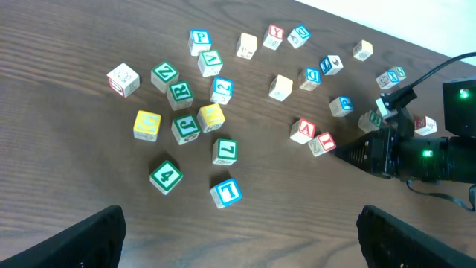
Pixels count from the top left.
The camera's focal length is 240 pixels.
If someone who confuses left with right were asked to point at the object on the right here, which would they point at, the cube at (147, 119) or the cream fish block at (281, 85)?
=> the cube
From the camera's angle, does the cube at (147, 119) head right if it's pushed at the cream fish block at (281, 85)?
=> yes
